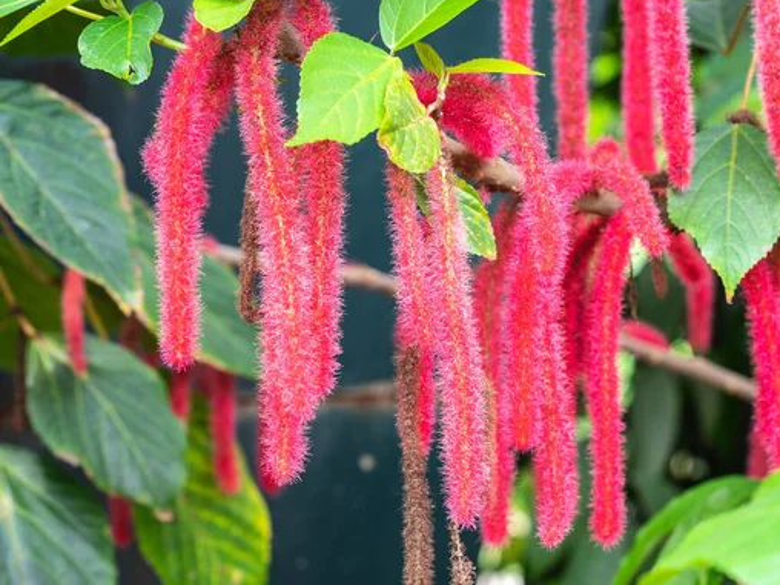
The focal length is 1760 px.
the depth at the fuzzy pink flower at pixel (277,251)?
Answer:
1.10 m
How far back from the lens is the spot at pixel (745,181)?
Answer:
1.41 m
How much distance separates the camera from the bright pink tassel at pixel (456,352)?
Answer:
1.10 m
The spot at pixel (720,163) closer than 0.66 m to the lens? Answer yes or no.
Answer:
no
At what distance from the camera does the spot at pixel (495,358) appear?
Answer:
1.31 m
How far from the camera would you say the spot at pixel (547,472) is?
Answer:
1.24 m
How much is the distance from the bright pink tassel at pixel (456,352) to the fuzzy pink flower at pixel (277,251)?
Answer:
0.13 m
